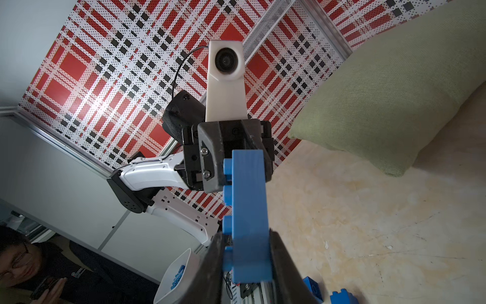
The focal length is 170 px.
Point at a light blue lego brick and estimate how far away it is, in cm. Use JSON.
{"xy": [252, 262], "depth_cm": 8.5}
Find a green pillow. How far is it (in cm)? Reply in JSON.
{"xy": [375, 113], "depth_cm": 31.8}
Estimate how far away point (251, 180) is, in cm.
10.2
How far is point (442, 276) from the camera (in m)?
0.229
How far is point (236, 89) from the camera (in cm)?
18.0
